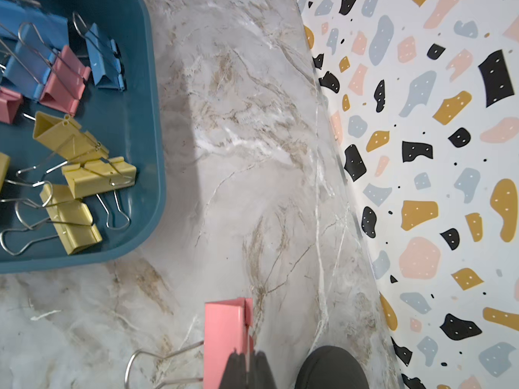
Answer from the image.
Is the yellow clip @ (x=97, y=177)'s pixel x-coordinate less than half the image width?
Yes
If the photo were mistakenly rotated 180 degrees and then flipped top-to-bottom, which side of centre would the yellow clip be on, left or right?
Right
